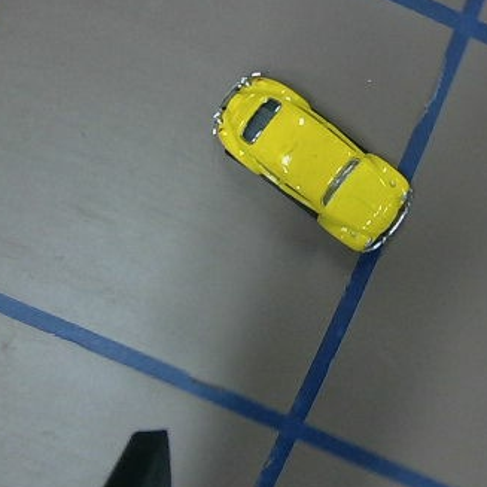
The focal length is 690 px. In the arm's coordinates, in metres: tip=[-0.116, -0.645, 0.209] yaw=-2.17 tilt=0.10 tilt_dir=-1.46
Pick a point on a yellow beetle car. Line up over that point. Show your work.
Yellow beetle car: at (268, 130)
Going straight down, the gripper lands at: (315, 291)
Offset right in the picture ≈ -0.024 m
Offset up in the picture ≈ 0.085 m
Picture right, in the arm's axes = (cos(yaw), sin(yaw)) = (cos(-2.17), sin(-2.17)) = (-0.564, -0.826)
Picture up, in the arm's axes = (-sin(yaw), cos(yaw)) = (0.826, -0.564)
Move = offset right × picture right + offset up × picture up = -0.024 × (-0.564, -0.826) + 0.085 × (0.826, -0.564) = (0.084, -0.028) m
Target = tip + move = (-0.116, -0.645) + (0.084, -0.028) = (-0.032, -0.673) m
Distance to move = √(0.084² + (-0.028)²) = 0.089 m
Already lined up (within 0.02 m)? 0.089 ≥ 0.02, so no
